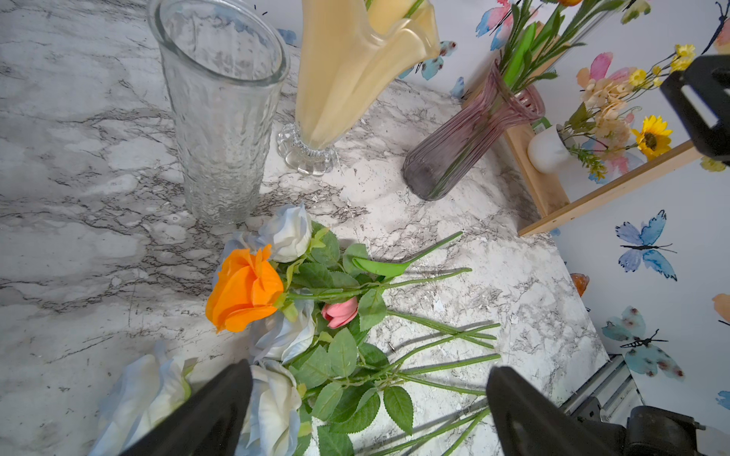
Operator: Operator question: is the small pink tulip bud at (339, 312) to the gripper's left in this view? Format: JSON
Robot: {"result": true}
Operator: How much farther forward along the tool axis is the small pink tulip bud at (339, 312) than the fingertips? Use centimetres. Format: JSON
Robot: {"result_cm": 13.2}
